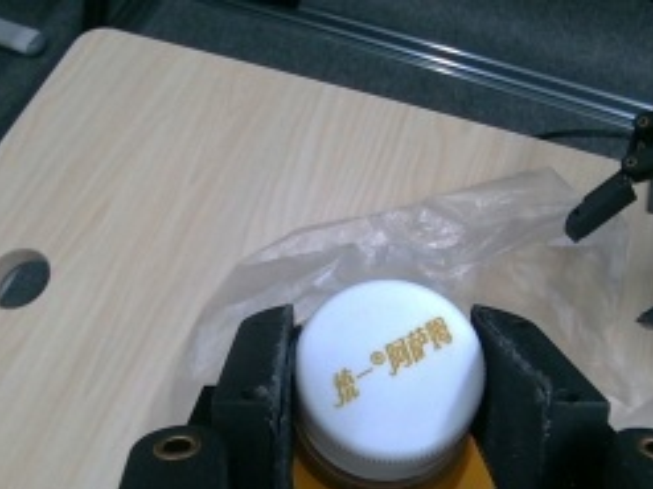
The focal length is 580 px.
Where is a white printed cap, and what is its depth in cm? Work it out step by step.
Position in the image: (389, 363)
Edges: (389, 281), (389, 479)
Apparent size = 479 - 281 = 198 px
True size ≈ 3.3 cm
Depth = focal length * true size / apparent size = 580 * 3.3 / 198 = 9.7 cm
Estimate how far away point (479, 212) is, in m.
0.397
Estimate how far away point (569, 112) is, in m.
1.293
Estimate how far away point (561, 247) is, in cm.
41.2
